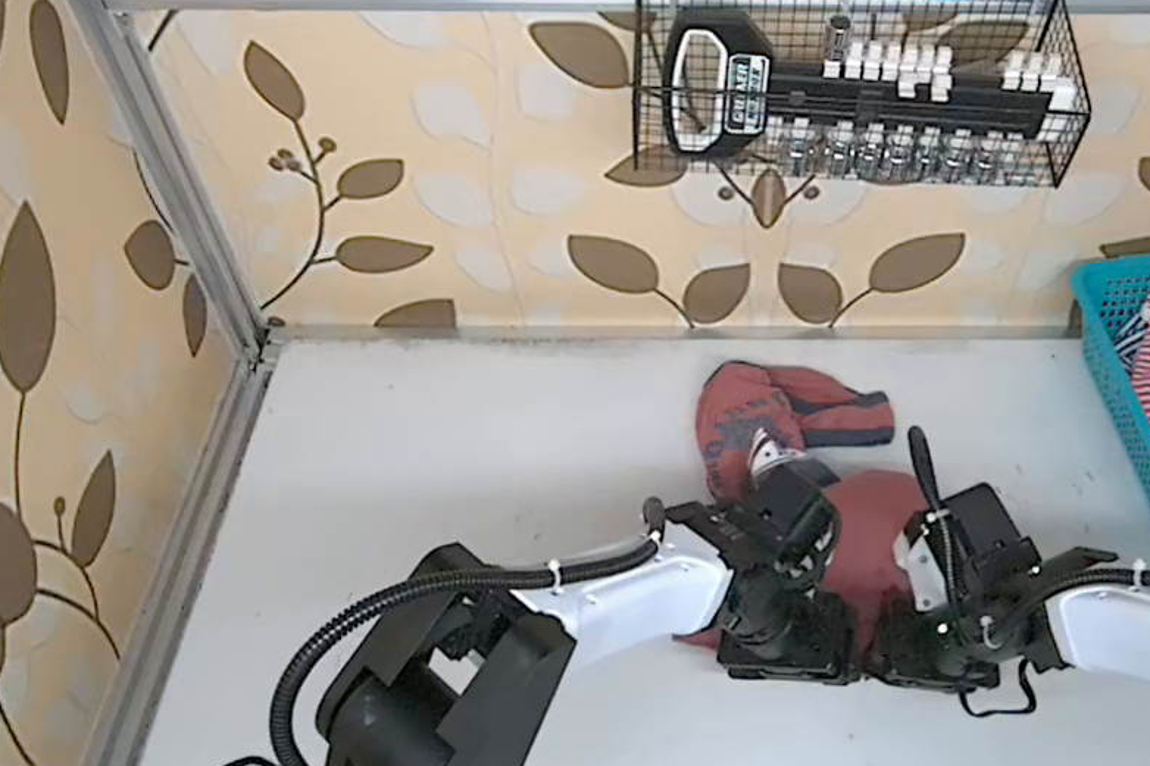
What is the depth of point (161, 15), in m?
0.975
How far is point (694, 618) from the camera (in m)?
0.687
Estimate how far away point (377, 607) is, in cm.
49.2
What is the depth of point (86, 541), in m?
0.964
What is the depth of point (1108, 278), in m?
1.164
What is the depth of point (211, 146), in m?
1.082
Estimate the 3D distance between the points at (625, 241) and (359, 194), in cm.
27.9
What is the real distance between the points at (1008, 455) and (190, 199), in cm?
87.7
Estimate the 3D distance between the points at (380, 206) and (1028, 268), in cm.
70.0
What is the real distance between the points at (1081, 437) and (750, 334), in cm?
38.6
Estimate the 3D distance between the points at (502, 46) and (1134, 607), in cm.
72.8
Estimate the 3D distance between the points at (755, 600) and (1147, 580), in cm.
25.1
